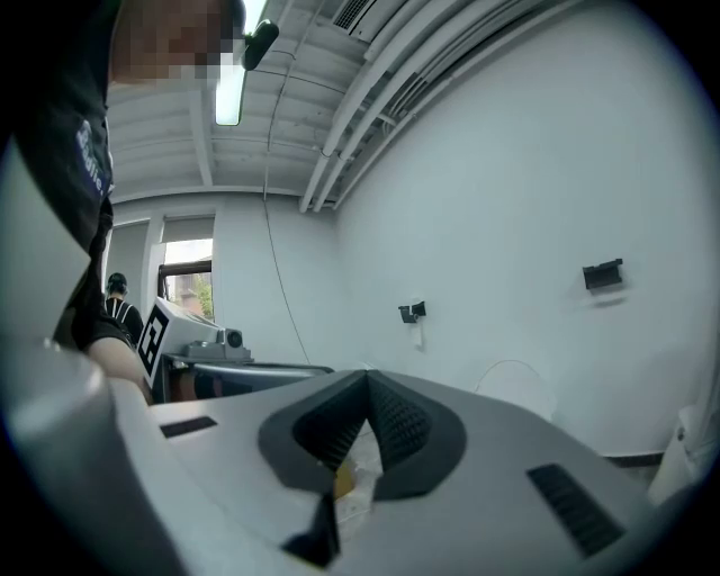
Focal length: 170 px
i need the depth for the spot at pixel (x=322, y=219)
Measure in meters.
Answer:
Approximately 2.23 m.
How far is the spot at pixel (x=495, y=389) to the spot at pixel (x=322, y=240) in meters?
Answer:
Approximately 2.22 m.
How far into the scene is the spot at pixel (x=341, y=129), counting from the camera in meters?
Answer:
Approximately 1.10 m.
